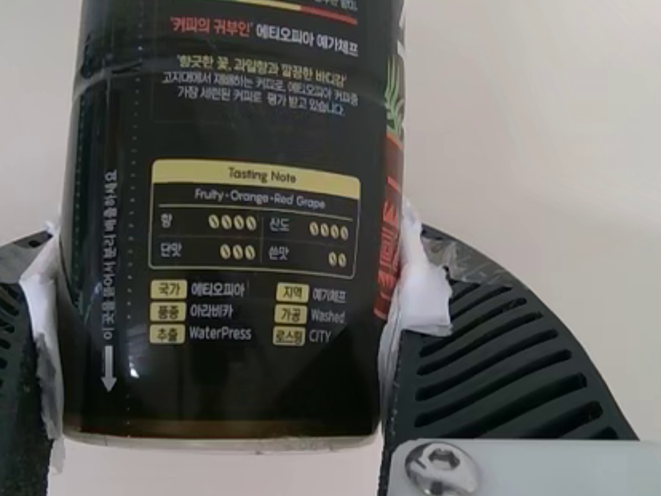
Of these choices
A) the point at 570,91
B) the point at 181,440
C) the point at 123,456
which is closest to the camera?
the point at 181,440

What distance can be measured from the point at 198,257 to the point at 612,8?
0.690 ft

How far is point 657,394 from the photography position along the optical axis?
18.6 centimetres

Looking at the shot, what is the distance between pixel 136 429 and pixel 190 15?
0.204 ft

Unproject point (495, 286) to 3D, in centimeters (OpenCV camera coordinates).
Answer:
(2.5, 0.6, 9.9)

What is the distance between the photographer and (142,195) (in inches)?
3.58

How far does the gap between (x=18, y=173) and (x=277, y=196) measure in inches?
7.06

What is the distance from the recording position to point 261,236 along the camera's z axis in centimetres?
9.2

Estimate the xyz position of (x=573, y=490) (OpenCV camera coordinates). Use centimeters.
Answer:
(2.4, 2.4, 6.3)

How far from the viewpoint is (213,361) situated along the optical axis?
8.9 centimetres

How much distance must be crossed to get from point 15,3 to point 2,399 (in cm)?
25.0

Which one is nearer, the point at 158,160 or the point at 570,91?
the point at 158,160

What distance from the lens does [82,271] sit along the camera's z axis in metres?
0.093

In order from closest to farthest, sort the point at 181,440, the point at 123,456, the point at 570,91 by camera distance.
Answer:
the point at 181,440, the point at 123,456, the point at 570,91

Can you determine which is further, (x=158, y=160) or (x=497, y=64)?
(x=497, y=64)

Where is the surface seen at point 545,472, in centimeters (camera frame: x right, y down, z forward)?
(2.1, 2.3, 6.5)

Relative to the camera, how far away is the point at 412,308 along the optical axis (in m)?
0.097

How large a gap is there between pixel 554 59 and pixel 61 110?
18.8 cm

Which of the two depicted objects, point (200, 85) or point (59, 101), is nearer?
point (200, 85)

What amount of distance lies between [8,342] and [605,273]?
17.4 centimetres

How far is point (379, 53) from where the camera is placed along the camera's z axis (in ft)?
0.342

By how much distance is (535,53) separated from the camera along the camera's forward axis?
0.233m

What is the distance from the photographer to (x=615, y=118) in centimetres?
22.0
